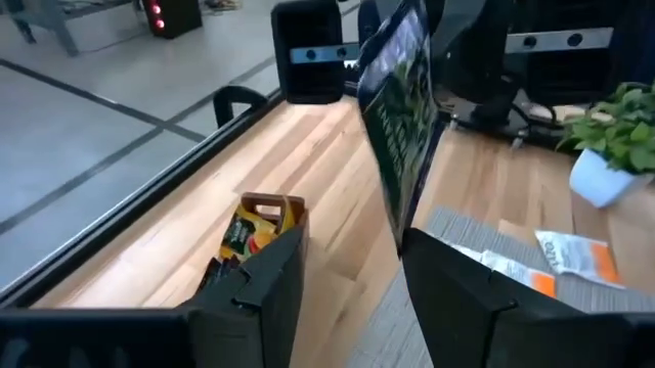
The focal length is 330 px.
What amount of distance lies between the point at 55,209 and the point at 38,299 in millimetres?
1605

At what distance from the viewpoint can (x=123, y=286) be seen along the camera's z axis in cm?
34.9

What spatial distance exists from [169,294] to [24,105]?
2784 mm

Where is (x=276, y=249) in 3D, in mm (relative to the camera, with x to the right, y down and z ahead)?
(-14, 16, 85)

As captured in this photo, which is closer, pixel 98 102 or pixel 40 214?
pixel 40 214

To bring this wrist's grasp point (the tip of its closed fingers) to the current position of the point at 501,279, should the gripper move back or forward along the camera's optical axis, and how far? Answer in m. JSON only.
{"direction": "back", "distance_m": 0.038}

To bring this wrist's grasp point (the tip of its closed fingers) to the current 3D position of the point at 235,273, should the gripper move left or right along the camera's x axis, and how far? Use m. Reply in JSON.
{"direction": "left", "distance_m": 0.030}

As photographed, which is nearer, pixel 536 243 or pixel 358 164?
pixel 536 243

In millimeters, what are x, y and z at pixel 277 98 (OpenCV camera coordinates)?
(-100, -170, 637)

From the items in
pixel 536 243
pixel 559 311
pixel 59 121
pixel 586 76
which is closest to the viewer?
pixel 559 311

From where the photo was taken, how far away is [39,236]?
145.0 cm

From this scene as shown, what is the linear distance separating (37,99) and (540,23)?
308.9cm

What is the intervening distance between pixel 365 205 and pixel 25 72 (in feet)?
11.209

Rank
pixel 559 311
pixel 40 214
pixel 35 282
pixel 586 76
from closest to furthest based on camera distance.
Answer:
pixel 559 311 → pixel 586 76 → pixel 35 282 → pixel 40 214

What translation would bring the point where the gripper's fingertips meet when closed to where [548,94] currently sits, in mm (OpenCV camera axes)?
(108, -69, 69)

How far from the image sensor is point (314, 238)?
0.404m

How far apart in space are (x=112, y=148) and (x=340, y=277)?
6.745 feet

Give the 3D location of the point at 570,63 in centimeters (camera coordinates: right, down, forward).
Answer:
(13.0, -6.7, 17.8)

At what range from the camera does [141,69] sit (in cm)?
273.4

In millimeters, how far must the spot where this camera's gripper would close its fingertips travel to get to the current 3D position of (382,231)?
312

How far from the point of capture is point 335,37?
20.7 centimetres

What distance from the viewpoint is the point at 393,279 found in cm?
36.6

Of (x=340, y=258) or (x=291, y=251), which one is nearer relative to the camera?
(x=291, y=251)

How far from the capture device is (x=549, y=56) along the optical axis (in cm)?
17.9

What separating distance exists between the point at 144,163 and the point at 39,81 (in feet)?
4.945

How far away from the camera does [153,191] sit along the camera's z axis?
434mm

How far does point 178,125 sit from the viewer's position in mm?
2139
